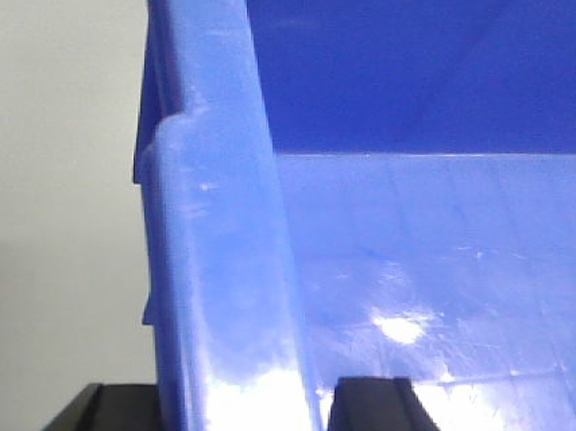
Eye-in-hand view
Camera-to-blue bin at <467, 272> range? Tell me briefly. It's roughly 31.7 cm from the lens.
Camera-to-pixel <162, 151> range? Tell me briefly. It's roughly 9.8 cm from the lens.
Camera-to-pixel <146, 179> range? Tell me briefly. It's roughly 10.6 cm from the lens.
Camera-to-pixel <255, 252> range? Tell me briefly. It's roughly 10.8 cm from the lens.
